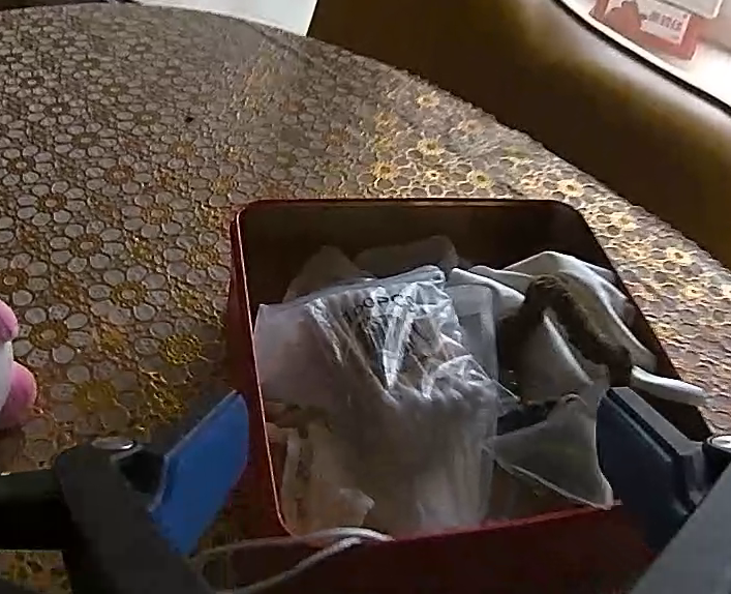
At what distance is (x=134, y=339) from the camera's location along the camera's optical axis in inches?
14.51

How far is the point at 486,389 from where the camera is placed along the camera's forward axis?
0.928 feet

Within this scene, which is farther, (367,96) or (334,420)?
(367,96)

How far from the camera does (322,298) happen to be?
0.32 meters

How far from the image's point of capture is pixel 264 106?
21.25 inches

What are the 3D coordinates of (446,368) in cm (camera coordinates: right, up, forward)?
(3.0, -2.7, 28.7)

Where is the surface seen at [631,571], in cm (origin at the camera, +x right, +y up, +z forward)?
(11.2, -12.1, 30.6)

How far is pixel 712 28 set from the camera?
212.9cm

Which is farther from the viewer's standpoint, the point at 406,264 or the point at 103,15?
the point at 103,15

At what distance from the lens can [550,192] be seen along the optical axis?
0.51m

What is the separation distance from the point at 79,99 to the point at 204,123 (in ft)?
0.32

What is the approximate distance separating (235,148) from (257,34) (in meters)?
0.17

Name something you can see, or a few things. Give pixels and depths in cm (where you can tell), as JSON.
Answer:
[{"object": "red tin box", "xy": [267, 273]}, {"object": "gold-patterned tablecloth", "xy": [70, 150], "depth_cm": 46.7}]

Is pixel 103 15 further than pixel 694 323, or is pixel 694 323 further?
pixel 103 15

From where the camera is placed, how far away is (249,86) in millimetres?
555

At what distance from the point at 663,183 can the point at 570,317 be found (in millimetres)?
523

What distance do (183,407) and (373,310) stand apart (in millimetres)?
104

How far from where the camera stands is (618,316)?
13.13 inches
